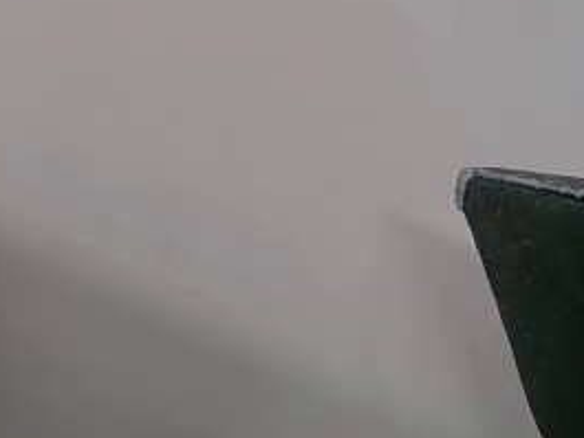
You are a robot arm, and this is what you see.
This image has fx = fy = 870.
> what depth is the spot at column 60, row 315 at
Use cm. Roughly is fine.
10 cm
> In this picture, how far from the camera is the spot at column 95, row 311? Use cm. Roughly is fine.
10 cm
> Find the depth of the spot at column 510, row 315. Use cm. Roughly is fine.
10 cm
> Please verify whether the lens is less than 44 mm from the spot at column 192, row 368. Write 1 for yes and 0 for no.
0
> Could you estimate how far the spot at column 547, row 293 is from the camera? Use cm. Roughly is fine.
9 cm
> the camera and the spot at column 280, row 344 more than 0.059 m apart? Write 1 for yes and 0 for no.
1
